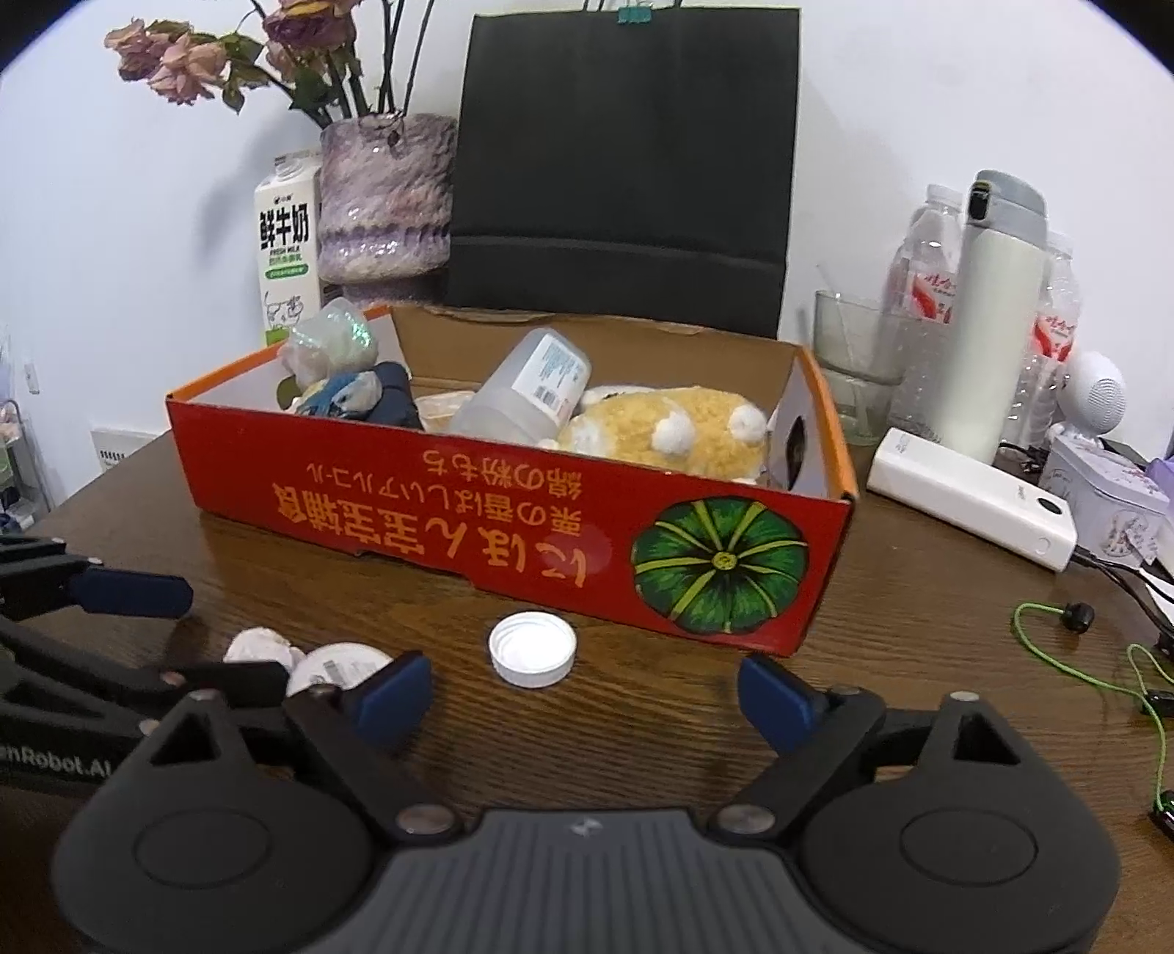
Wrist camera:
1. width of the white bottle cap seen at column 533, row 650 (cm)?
Roughly 3.0 centimeters
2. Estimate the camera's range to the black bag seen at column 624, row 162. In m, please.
Roughly 0.323 meters
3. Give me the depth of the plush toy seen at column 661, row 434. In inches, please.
Roughly 7.8 inches
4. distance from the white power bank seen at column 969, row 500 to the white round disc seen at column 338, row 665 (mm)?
Roughly 337 millimeters
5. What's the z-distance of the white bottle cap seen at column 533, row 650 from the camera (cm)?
Roughly 18.4 centimeters
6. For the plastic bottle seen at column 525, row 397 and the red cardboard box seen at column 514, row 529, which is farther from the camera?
The plastic bottle
